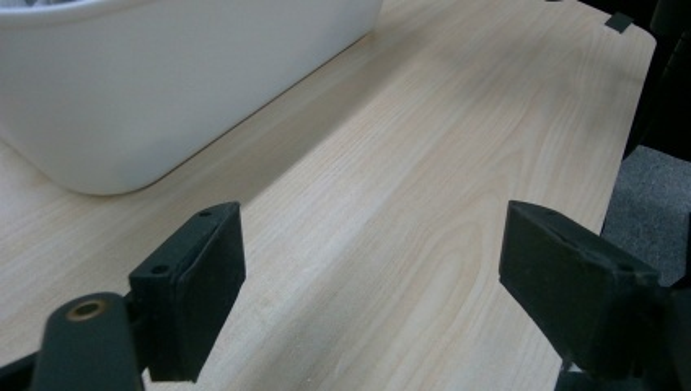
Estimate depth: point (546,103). 27.7 cm
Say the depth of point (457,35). 31.9 cm
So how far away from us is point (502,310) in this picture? 16.7 cm
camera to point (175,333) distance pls 6.2 cm
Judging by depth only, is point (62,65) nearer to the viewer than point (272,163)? yes
